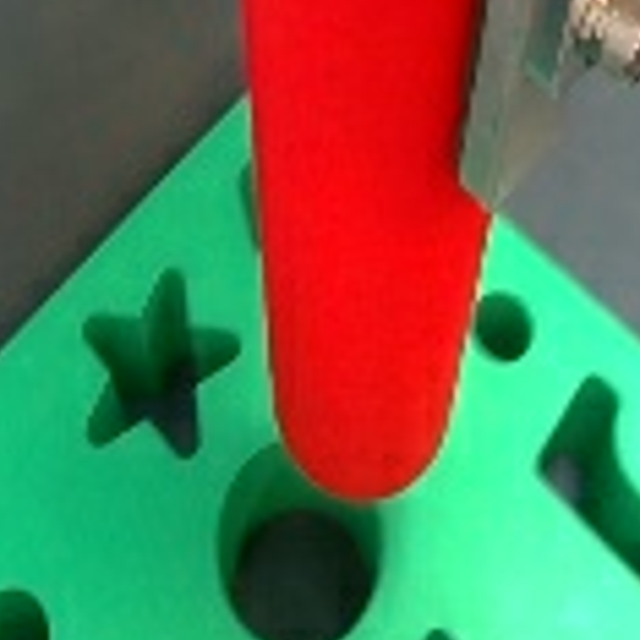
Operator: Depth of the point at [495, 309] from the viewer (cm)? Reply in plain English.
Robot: Estimated at 32.0 centimetres.
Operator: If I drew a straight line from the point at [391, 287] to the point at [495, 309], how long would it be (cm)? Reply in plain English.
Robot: Looks like 15.6 centimetres.
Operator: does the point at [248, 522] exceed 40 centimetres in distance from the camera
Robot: no
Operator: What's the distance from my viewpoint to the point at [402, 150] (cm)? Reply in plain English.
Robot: Roughly 14.8 centimetres from the viewpoint.
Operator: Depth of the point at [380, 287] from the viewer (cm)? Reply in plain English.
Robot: It's roughly 17.3 centimetres from the lens.
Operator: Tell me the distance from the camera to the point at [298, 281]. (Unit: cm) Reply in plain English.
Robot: Its depth is about 18.1 centimetres.
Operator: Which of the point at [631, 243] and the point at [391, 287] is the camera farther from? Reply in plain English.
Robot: Farther: the point at [631, 243]
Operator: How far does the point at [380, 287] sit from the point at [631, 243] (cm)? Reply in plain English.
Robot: Looks like 24.4 centimetres.
